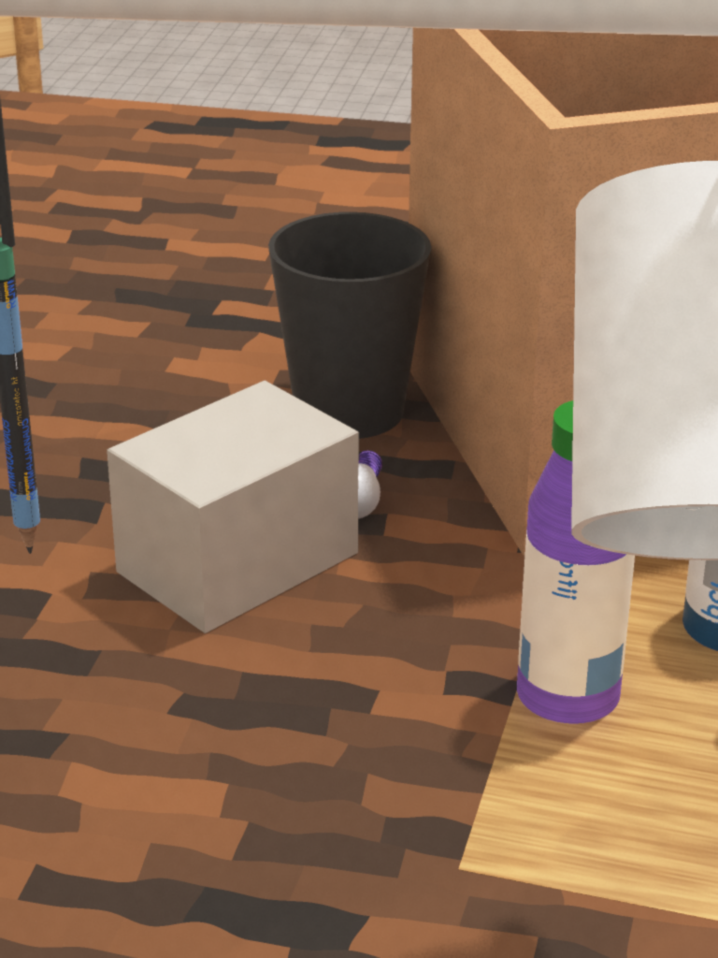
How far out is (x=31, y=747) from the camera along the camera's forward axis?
2.612 feet

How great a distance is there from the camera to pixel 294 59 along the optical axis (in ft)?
12.532

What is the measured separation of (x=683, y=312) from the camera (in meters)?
0.549

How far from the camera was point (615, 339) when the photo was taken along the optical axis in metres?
0.560

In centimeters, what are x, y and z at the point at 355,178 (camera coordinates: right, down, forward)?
(-0.2, -20.9, 130.8)

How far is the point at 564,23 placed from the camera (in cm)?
52.8

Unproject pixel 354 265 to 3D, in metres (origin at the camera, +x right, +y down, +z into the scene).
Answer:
(-0.002, -0.117, 1.028)

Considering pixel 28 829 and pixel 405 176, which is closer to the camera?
pixel 28 829

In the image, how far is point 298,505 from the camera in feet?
2.865

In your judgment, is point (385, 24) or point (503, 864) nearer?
point (385, 24)

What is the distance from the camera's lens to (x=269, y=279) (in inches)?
46.23

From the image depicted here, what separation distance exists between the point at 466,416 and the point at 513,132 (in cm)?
18.2

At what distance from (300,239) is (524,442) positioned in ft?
0.644

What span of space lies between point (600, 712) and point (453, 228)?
0.274 metres

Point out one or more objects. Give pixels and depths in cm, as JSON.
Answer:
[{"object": "cup", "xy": [351, 318], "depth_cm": 96.1}, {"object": "pen", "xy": [16, 407], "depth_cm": 61.3}]

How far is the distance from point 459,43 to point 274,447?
21.6cm

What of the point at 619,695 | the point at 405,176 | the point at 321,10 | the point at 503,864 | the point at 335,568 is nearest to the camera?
the point at 321,10

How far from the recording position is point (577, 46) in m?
0.994
